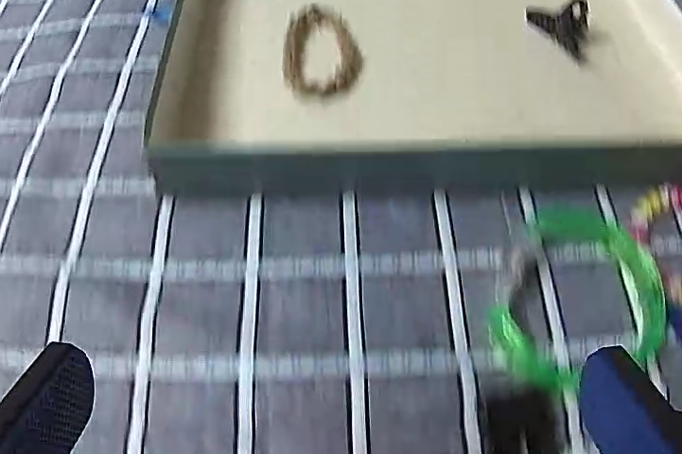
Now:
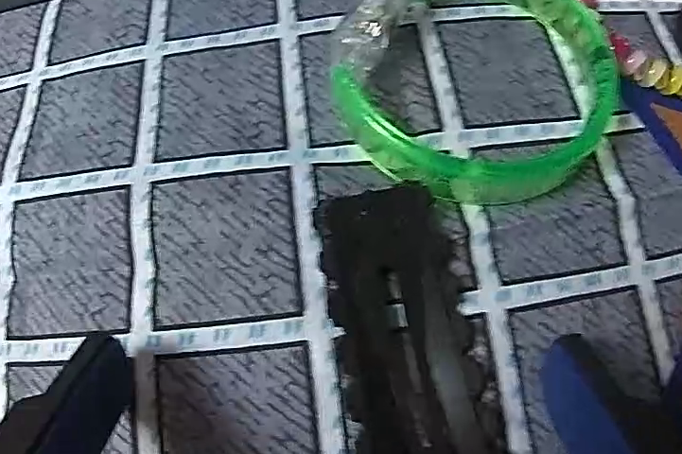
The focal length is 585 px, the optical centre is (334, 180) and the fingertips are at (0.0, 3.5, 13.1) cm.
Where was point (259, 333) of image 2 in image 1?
out of view
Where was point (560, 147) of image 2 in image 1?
[625, 357]
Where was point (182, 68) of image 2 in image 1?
[374, 280]
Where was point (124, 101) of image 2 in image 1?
[333, 301]
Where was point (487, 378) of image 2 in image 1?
out of view
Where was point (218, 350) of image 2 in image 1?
out of view
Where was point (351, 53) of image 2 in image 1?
[502, 297]
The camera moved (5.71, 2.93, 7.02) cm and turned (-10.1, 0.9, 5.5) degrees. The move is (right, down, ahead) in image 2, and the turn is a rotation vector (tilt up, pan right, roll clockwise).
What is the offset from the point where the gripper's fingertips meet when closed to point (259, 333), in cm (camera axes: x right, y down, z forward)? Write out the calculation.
In image 1: out of view, so can't triangulate
Depth ≈ 12.4 cm
Right of the camera = (x - centre x) × depth / focal length = (259 - 334) × 12.4 / 585 = -1.6 cm
Down from the camera = (y - centre y) × depth / focal length = (333 - 180) × 12.4 / 585 = 3.2 cm
Offset = (right, down, depth) - fingertips = (-1.6, 3.2, 12.4) - (0.0, 3.5, 13.1) = (-1.6, -0.3, -0.7) cm
Is that point where the fingertips would close? yes
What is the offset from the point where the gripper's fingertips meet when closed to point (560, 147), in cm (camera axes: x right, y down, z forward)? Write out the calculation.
In image 1: (625, 357)
Lens distortion: too large to triangulate
Depth ≈ 13.2 cm
Right of the camera ≈ 5.4 cm
Down from the camera ≈ -0.8 cm
Offset = (right, down, depth) - fingertips = (5.4, -0.8, 13.2) - (0.0, 3.5, 13.1) = (5.4, -4.3, 0.1) cm
Is that point where the fingertips would close? no
